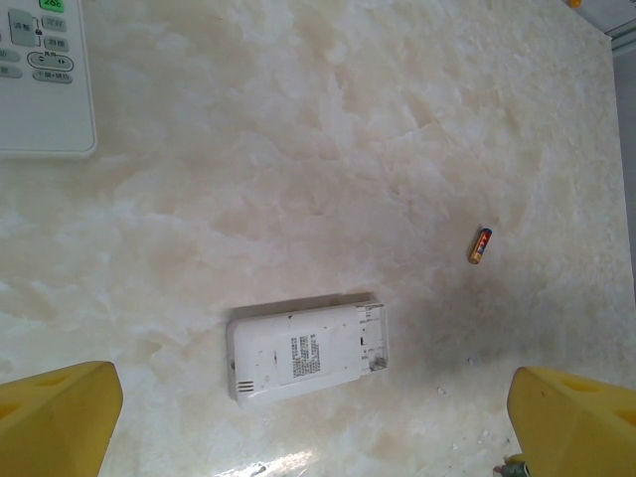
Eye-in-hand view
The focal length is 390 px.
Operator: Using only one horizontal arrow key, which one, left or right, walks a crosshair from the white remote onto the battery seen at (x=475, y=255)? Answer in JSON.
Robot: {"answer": "right"}
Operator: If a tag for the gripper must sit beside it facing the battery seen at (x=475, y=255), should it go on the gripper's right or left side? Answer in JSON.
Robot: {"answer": "right"}
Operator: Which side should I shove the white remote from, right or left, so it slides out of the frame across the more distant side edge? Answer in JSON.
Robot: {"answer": "left"}
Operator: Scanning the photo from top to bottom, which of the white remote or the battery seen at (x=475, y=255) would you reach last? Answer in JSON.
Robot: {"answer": "the battery"}
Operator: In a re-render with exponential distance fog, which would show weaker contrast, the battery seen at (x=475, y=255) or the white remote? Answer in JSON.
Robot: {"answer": "the battery"}
